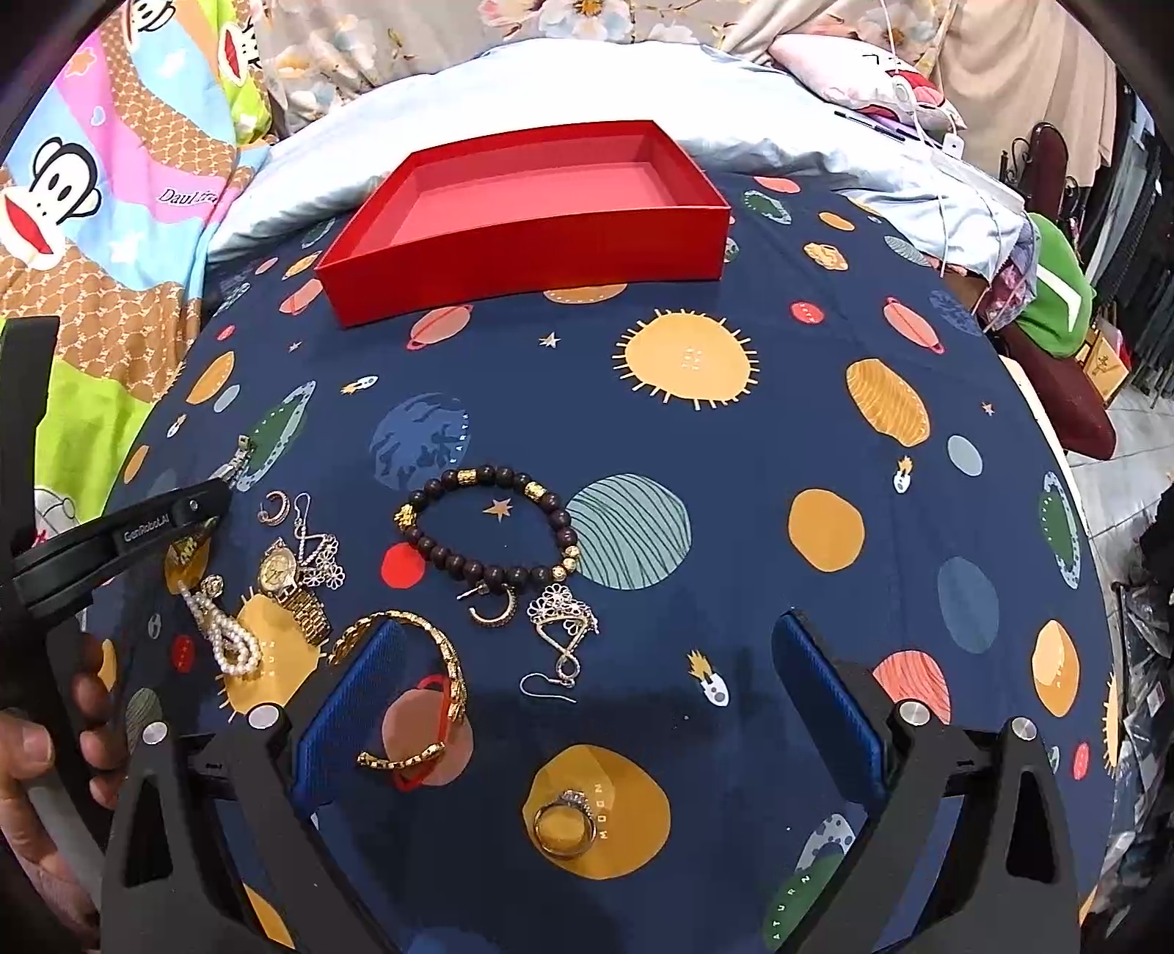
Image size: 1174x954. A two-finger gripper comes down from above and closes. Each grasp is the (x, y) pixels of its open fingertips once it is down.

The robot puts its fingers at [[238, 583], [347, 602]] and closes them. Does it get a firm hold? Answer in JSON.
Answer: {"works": true}

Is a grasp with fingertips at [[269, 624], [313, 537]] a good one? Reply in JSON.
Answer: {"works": true}

